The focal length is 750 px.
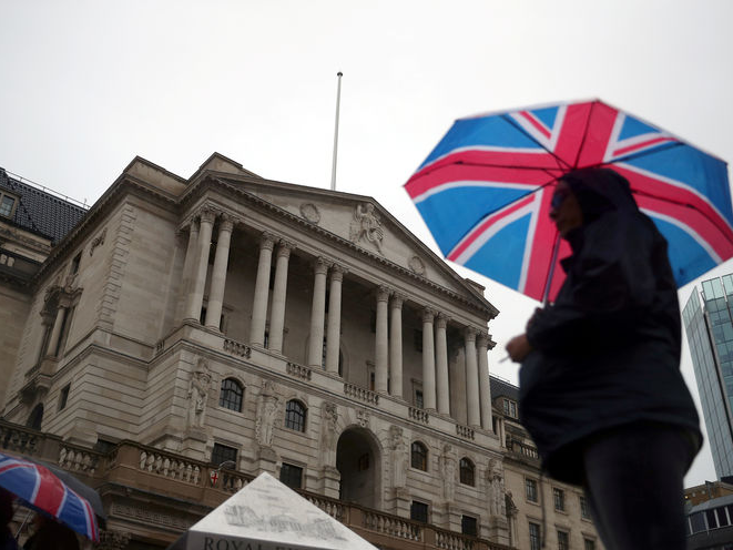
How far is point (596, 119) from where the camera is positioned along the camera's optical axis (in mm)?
4694

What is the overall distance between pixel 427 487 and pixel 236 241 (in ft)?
54.7

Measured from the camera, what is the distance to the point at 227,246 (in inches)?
1487

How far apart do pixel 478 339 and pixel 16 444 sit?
29795 millimetres

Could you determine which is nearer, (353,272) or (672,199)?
(672,199)

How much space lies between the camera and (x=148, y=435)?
32.5m

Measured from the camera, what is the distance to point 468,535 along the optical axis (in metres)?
36.2

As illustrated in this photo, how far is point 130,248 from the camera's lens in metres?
37.3

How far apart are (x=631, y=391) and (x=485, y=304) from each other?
150 feet

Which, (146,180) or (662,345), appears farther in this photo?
(146,180)

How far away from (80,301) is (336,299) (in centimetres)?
1344

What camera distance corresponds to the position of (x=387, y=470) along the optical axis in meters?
37.7

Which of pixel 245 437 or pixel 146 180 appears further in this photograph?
pixel 146 180

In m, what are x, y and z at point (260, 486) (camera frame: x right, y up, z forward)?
(-1.53, -3.04, 10.70)

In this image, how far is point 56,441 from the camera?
2580 cm

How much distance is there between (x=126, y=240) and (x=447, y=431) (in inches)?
789

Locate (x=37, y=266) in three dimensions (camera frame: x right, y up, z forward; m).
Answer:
(-20.85, 0.53, 46.84)

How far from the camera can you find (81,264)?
135ft

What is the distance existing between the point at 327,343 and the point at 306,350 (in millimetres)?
2111

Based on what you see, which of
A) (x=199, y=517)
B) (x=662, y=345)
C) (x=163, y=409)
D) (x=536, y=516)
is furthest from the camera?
(x=536, y=516)

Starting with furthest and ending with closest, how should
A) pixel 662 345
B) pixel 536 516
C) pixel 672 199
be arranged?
pixel 536 516, pixel 672 199, pixel 662 345

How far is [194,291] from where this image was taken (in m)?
35.9

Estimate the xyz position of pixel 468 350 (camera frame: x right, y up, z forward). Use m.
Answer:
(6.36, -4.74, 46.65)
